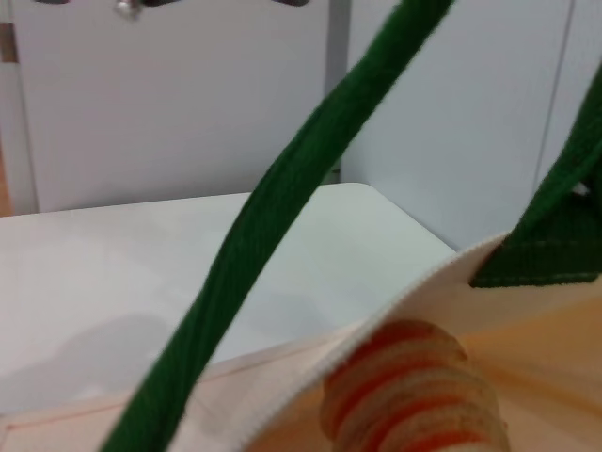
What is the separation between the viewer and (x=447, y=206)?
748mm

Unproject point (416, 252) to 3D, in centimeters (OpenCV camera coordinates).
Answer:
(13.4, 3.1, 70.2)

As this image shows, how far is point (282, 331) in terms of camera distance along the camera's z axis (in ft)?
1.769

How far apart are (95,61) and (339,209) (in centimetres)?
37.9

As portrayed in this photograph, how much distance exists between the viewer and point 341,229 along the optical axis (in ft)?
2.469

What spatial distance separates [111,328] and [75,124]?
356mm

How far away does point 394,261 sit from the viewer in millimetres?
677

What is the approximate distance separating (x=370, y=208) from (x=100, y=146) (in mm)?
388

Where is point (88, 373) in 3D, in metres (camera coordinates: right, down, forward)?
(-0.179, 0.119, 0.470)

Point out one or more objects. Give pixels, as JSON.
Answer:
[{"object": "bread", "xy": [414, 396]}, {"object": "green strap", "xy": [283, 208]}, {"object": "white handbag", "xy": [395, 312]}]

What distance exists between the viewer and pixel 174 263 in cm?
64.8

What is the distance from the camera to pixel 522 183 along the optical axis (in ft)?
2.066

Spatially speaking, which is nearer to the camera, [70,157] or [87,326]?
[87,326]

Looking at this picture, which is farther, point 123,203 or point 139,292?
point 123,203

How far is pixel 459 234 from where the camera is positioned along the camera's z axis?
733 millimetres

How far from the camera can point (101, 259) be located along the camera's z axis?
65.1 cm

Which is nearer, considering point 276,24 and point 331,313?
point 331,313

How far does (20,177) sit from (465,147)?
1.902 feet
